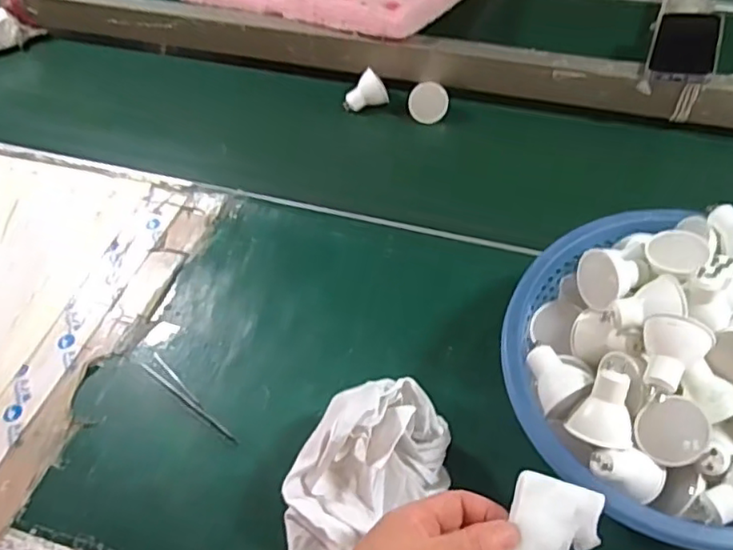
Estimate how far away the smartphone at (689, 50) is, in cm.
70.7
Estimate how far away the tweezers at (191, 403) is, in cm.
56.1
